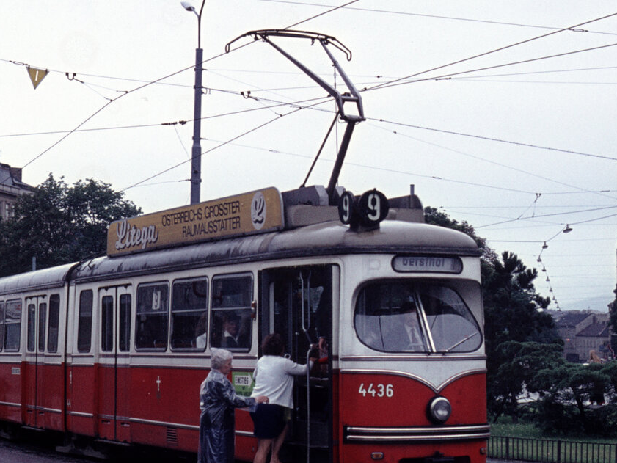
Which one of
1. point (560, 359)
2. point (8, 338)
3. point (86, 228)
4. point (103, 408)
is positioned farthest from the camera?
point (86, 228)

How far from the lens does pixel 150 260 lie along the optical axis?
1604cm

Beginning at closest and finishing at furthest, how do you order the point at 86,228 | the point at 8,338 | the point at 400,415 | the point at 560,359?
the point at 400,415
the point at 8,338
the point at 560,359
the point at 86,228

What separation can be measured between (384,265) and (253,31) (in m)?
6.17

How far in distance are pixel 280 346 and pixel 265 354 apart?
0.59 feet

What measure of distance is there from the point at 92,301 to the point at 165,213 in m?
2.41

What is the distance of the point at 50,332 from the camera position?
1945 cm

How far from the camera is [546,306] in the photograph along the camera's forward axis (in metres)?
29.4

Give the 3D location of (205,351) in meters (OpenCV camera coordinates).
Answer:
(-1.24, 1.44, 14.15)

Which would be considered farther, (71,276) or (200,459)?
(71,276)

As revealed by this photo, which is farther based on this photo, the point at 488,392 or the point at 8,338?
the point at 488,392

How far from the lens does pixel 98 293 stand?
17530mm

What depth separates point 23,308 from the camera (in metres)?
20.9

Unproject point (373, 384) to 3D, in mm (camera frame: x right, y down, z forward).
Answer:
(642, 1527, 11722)

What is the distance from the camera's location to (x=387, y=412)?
11.7 meters

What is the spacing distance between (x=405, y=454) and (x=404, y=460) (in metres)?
0.06

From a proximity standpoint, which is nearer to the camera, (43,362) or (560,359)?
(43,362)

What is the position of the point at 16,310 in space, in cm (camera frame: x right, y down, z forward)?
(-533, 143, 2131)

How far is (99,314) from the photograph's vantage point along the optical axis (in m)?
17.5

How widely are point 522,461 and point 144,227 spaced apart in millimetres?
7612

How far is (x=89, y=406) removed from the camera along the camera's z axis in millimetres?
17634

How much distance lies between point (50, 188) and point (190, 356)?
60.1 m

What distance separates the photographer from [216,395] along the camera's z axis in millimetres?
11900
